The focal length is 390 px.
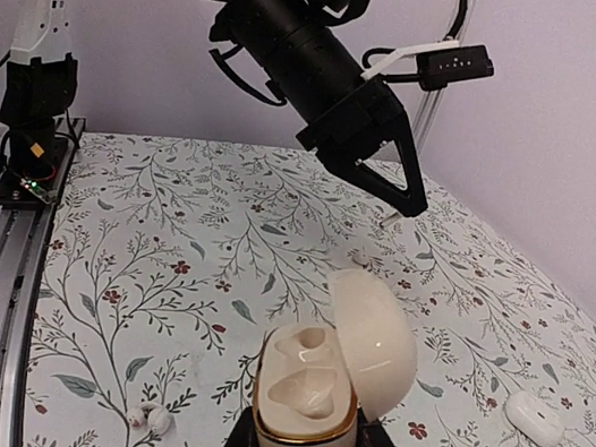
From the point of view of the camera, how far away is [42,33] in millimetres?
310

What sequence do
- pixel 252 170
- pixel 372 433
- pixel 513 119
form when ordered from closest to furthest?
pixel 372 433 < pixel 252 170 < pixel 513 119

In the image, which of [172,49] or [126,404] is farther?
[172,49]

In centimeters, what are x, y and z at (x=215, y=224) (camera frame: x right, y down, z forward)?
(-9.4, 0.1, 43.7)

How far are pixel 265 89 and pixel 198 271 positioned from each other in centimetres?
46.5

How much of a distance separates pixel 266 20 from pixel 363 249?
1.028 feet

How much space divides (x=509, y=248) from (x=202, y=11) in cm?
67.9

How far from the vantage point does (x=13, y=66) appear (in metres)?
0.317

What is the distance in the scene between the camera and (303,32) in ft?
0.768

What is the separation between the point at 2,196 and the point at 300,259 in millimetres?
349

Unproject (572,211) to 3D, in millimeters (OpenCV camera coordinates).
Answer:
(469, -22, 545)

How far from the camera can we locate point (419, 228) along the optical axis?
0.579m

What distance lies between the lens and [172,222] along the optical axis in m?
0.418

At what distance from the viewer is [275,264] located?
0.403 m

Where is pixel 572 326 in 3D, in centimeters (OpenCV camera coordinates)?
(39.5, 14.9, 44.5)

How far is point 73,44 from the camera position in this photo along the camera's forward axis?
0.529 metres

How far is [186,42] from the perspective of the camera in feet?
1.991

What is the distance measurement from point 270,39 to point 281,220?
27.7 centimetres

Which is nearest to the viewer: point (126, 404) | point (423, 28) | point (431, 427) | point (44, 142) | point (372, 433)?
point (372, 433)

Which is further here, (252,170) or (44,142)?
(252,170)

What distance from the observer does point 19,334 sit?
23.1cm

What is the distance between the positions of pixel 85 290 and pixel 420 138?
80.7 centimetres

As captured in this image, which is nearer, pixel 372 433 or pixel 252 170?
pixel 372 433
